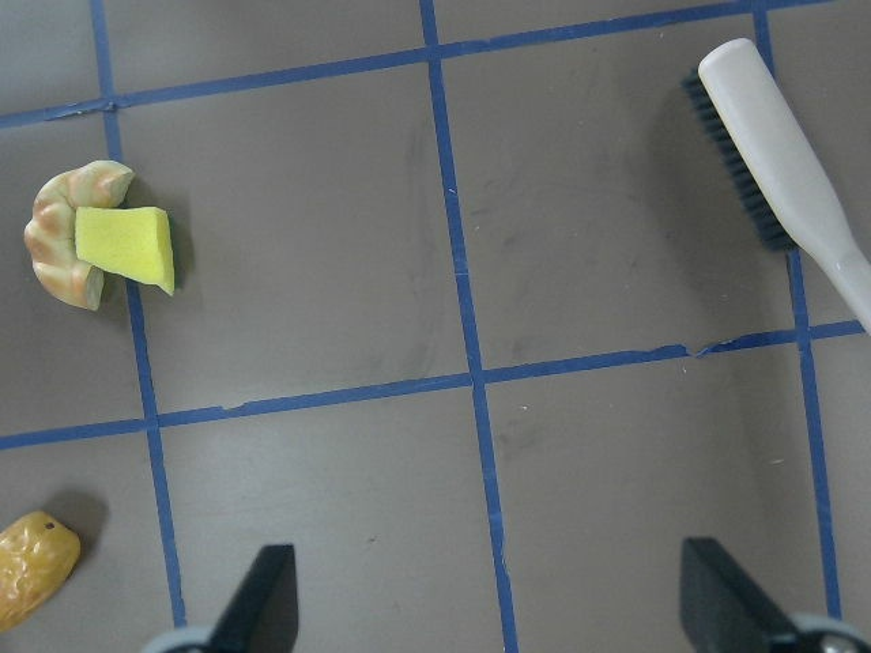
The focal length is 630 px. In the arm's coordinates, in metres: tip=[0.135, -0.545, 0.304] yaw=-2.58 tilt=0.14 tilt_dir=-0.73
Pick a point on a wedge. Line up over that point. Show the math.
Wedge: at (124, 246)
Going straight down, the gripper lands at: (472, 420)
Offset right in the image ≈ -0.244 m
Offset up in the image ≈ 0.129 m
Image right, in the arm's axes = (cos(yaw), sin(yaw)) = (cos(-2.58), sin(-2.58)) = (-0.846, -0.533)
Image up, in the arm's axes = (-sin(yaw), cos(yaw)) = (0.533, -0.846)
Move = offset right * image right + offset up * image up = -0.244 * (-0.846, -0.533) + 0.129 * (0.533, -0.846) = (0.275, 0.021) m
Target = tip + move = (0.135, -0.545) + (0.275, 0.021) = (0.410, -0.524) m
Length of the move = sqrt(0.275^2 + 0.021^2) = 0.276 m
Lined up before moving (within 0.02 m)? 0.276 >= 0.02, so no
